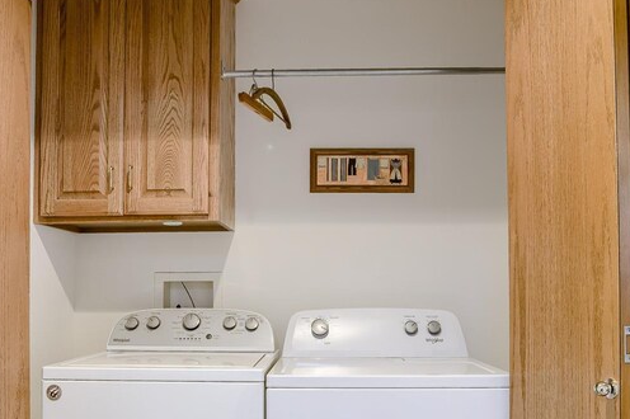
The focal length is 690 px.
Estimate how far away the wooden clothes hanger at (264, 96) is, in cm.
255.5
